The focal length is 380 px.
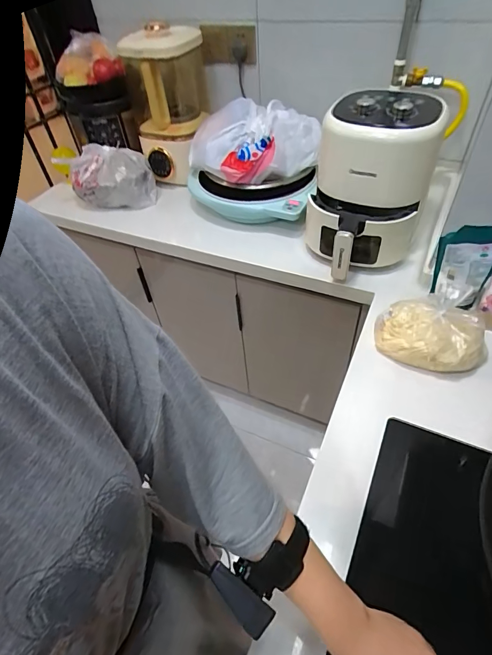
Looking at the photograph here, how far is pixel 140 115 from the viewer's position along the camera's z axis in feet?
3.528

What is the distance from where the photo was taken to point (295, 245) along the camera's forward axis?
3.091 ft

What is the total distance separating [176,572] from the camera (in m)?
0.406

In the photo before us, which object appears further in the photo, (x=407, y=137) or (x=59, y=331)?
(x=407, y=137)

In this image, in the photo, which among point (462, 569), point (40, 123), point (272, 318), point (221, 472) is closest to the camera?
point (221, 472)

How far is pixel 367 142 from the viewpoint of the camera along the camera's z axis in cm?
71.4

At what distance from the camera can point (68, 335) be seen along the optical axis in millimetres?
233

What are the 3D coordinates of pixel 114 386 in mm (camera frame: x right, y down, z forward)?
(-93, 41, 267)

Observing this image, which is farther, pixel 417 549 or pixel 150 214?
pixel 150 214

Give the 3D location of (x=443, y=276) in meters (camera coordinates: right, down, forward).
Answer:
(0.379, -0.098, 0.725)

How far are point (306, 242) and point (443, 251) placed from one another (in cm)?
31.3

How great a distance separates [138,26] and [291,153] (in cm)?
41.5

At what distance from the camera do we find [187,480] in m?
0.321

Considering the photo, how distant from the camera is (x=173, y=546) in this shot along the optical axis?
0.395m

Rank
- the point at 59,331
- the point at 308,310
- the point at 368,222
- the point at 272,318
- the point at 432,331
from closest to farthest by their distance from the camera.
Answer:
the point at 59,331 < the point at 432,331 < the point at 368,222 < the point at 308,310 < the point at 272,318

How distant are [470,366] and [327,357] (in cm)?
51.5

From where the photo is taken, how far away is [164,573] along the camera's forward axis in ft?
1.260

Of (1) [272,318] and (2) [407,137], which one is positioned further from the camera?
(1) [272,318]

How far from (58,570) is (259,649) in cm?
34.4

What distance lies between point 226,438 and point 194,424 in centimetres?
3.7

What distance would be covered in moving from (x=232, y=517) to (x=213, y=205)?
80.3 cm

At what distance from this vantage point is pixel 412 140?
0.697 m

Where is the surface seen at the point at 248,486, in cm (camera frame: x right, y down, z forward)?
(0.3, 14.5, 34.5)
